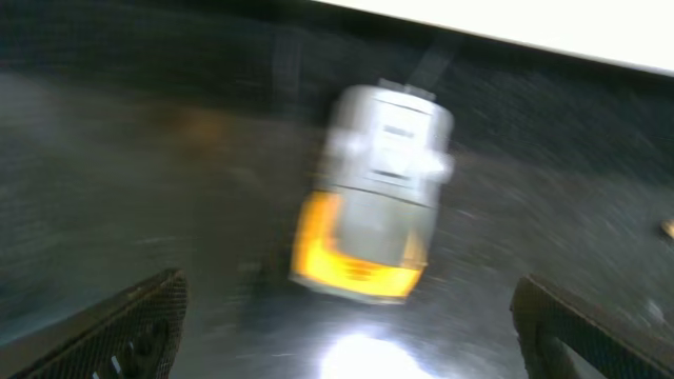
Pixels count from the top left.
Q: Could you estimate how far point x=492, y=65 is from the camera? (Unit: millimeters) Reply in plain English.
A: The photo places point x=492, y=65 at a depth of 260 millimeters.
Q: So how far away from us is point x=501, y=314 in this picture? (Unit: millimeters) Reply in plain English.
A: In this image, the depth of point x=501, y=314 is roughly 218 millimeters.
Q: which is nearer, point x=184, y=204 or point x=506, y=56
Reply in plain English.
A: Looking at point x=184, y=204 and point x=506, y=56, the camera sits closer to point x=184, y=204.
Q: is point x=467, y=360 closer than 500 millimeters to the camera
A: Yes
